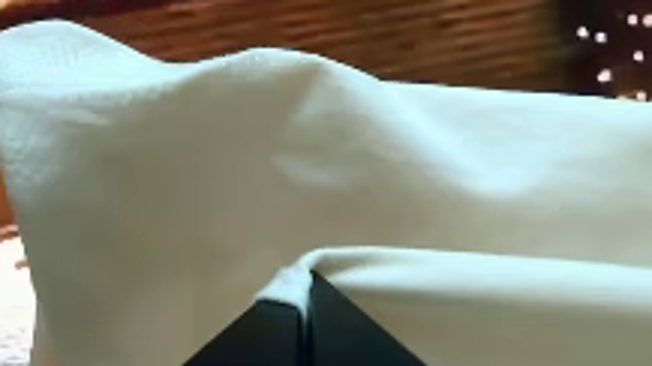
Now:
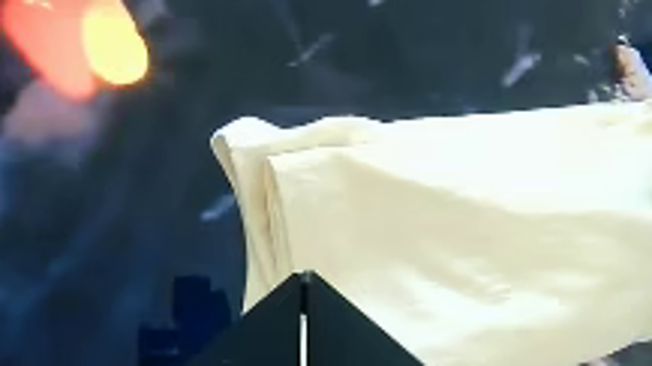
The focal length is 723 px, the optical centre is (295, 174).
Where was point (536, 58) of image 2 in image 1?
out of view
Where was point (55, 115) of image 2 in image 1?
out of view
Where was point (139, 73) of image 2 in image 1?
out of view
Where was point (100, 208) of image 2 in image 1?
out of view
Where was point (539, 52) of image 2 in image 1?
out of view
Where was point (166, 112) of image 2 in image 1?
out of view
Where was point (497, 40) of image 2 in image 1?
out of view
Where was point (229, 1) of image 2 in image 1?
out of view
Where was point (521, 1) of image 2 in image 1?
out of view
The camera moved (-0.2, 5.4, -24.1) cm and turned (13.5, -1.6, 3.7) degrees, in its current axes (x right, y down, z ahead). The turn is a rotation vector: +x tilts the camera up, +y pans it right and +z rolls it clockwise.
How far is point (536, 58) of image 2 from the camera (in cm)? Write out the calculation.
Match in image 1: out of view, so can't triangulate
Depth by eye ~ 48.0 cm
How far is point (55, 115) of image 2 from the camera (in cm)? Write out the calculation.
Match in image 1: out of view, so can't triangulate
Depth by eye ~ 43.6 cm
